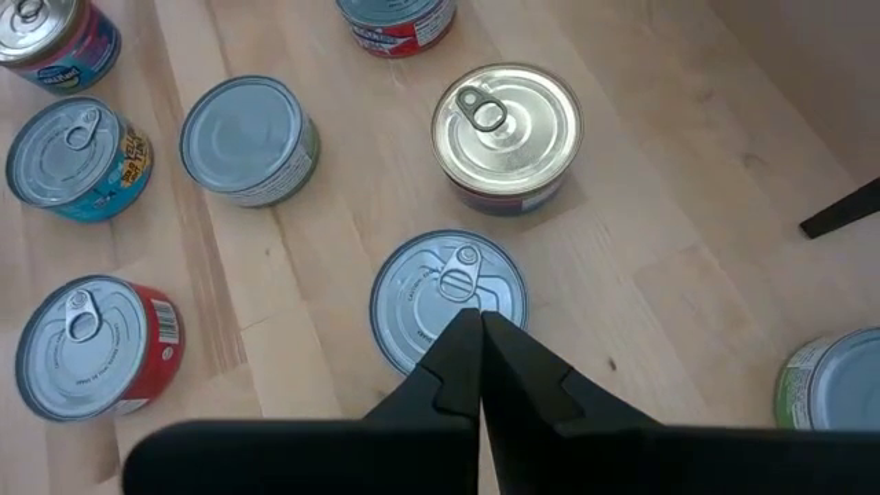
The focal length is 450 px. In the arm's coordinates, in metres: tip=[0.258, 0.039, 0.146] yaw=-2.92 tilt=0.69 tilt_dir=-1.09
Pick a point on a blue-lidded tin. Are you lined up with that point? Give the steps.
Blue-lidded tin: at (80, 156)
Where the gripper would land, going straight down: (516, 362)
Offset right in the picture ≈ -0.291 m
Offset up in the picture ≈ 0.137 m
Picture right, in the arm's axes = (cos(yaw), sin(yaw)) = (cos(-2.92), sin(-2.92)) = (-0.976, -0.220)
Picture up, in the arm's axes = (-sin(yaw), cos(yaw)) = (0.220, -0.976)
Move = offset right * picture right + offset up * picture up = -0.291 * (-0.976, -0.220) + 0.137 * (0.220, -0.976) = (0.314, -0.070) m
Target = tip + move = (0.258, 0.039) + (0.314, -0.070) = (0.572, -0.031) m
Length of the move = sqrt(0.314^2 + (-0.070)^2) = 0.322 m
Lined up (within 0.02 m)? 0.322 >= 0.02, so no
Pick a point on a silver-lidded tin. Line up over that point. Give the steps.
Silver-lidded tin: at (450, 272)
Where the gripper would land, going straight down: (516, 362)
Offset right in the picture ≈ -0.033 m
Offset up in the picture ≈ 0.046 m
Picture right, in the arm's axes = (cos(yaw), sin(yaw)) = (cos(-2.92), sin(-2.92)) = (-0.976, -0.220)
Picture up, in the arm's axes = (-sin(yaw), cos(yaw)) = (0.220, -0.976)
Move = offset right * picture right + offset up * picture up = -0.033 * (-0.976, -0.220) + 0.046 * (0.220, -0.976) = (0.042, -0.038) m
Target = tip + move = (0.258, 0.039) + (0.042, -0.038) = (0.300, 0.001) m
Length of the move = sqrt(0.042^2 + (-0.038)^2) = 0.057 m
Already lined up (within 0.02 m)? 0.057 >= 0.02, so no
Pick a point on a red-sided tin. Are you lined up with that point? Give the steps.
Red-sided tin: at (99, 355)
Where the gripper would land, going straight down: (516, 362)
Offset right in the picture ≈ -0.242 m
Offset up in the picture ≈ 0.002 m
Picture right, in the arm's axes = (cos(yaw), sin(yaw)) = (cos(-2.92), sin(-2.92)) = (-0.976, -0.220)
Picture up, in the arm's axes = (-sin(yaw), cos(yaw)) = (0.220, -0.976)
Move = offset right * picture right + offset up * picture up = -0.242 * (-0.976, -0.220) + 0.002 * (0.220, -0.976) = (0.237, 0.051) m
Target = tip + move = (0.258, 0.039) + (0.237, 0.051) = (0.495, 0.090) m
Length of the move = sqrt(0.237^2 + 0.051^2) = 0.242 m
Lined up (within 0.02 m)? 0.242 >= 0.02, so no
